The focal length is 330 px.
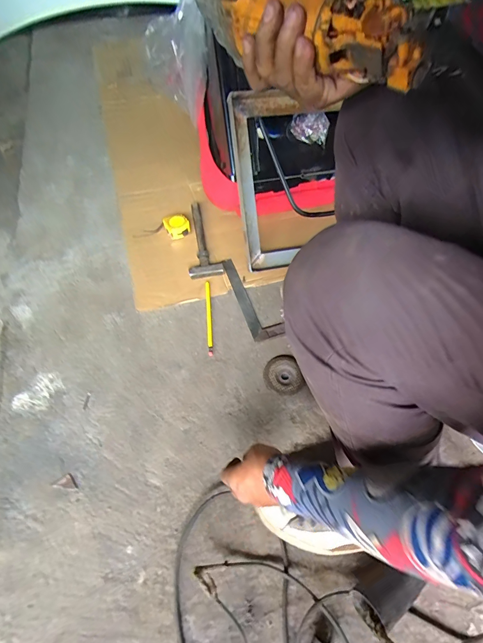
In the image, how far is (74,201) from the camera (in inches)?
40.05

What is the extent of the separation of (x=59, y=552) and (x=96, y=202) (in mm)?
884

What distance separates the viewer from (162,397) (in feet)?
2.12

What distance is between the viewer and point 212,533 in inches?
20.43

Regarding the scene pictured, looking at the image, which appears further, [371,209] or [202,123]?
[202,123]

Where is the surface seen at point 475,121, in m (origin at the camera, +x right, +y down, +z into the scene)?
(0.230, -0.197, 0.323)

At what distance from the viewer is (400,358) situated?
24.1 cm

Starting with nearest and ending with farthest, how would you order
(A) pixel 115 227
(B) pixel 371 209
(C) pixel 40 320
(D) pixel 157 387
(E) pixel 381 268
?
(E) pixel 381 268, (B) pixel 371 209, (D) pixel 157 387, (C) pixel 40 320, (A) pixel 115 227

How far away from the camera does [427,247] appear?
0.792 feet

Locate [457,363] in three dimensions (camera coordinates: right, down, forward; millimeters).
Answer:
(148, 29, 225)

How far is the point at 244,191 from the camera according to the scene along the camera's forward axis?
0.72m

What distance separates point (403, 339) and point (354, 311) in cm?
3.9

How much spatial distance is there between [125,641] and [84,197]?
1026 millimetres

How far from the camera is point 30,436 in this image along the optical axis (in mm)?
606

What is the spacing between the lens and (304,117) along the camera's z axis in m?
0.76

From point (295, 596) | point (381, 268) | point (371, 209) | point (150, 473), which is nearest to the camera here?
point (381, 268)

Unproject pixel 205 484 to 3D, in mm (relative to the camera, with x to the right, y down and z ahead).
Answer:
(-62, 278, 561)

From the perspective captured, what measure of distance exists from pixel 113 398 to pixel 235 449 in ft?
0.85

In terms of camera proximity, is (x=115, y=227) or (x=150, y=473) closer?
(x=150, y=473)

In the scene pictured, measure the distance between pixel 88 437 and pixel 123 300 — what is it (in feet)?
1.04

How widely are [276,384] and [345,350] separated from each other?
15.87 inches

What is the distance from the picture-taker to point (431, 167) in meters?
0.35

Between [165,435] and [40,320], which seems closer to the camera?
[165,435]
